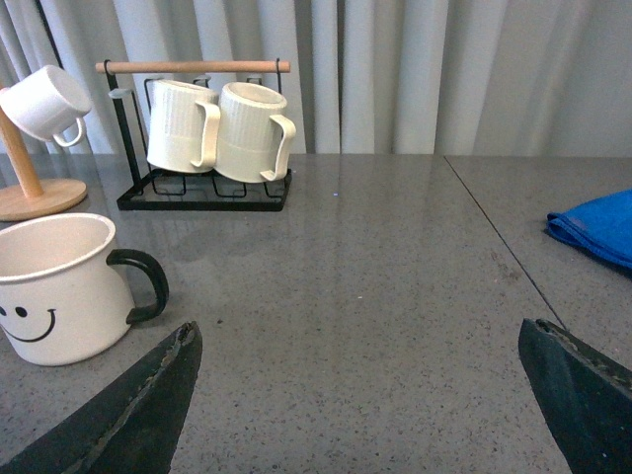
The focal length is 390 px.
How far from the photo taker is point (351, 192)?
1.865 ft

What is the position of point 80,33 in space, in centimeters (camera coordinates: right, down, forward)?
(-39.9, -35.3, 65.7)

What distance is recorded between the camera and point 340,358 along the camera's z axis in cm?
29.4

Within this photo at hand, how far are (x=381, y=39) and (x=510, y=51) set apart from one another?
0.216 meters

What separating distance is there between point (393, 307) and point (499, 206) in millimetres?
269

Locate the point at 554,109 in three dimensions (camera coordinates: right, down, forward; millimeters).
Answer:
(431, -241, 706)

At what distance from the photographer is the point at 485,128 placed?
2.350 feet

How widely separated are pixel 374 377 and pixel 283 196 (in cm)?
30.8

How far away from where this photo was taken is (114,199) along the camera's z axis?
0.559 m

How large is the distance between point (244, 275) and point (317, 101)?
426 millimetres

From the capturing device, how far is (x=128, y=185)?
60.8 centimetres

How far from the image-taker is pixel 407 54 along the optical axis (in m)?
0.657

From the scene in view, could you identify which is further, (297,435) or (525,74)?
(525,74)

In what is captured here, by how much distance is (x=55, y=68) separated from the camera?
1.581 feet

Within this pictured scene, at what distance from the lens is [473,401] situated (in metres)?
0.260

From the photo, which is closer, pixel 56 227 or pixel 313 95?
pixel 56 227

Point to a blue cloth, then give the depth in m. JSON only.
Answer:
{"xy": [597, 227], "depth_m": 0.417}

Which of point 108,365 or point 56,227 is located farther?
point 56,227
